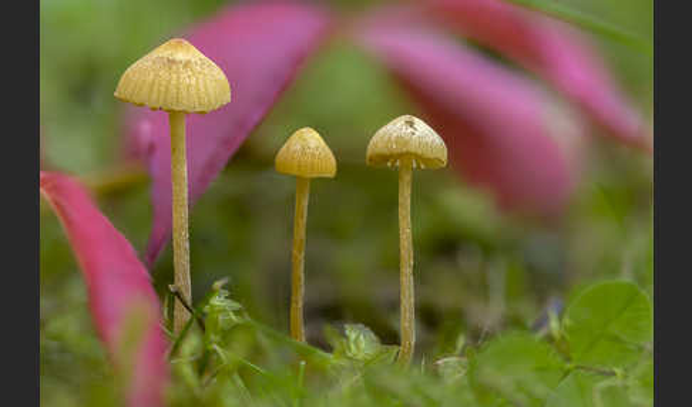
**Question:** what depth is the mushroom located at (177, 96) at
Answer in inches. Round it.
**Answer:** 5 inches

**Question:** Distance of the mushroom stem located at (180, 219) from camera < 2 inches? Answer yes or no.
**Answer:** no

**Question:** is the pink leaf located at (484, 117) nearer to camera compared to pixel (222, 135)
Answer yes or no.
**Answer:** no

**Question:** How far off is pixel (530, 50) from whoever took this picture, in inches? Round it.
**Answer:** 9 inches

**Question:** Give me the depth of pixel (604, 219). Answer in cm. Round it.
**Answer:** 23 centimetres

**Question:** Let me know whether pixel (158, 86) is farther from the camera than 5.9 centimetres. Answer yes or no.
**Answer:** yes

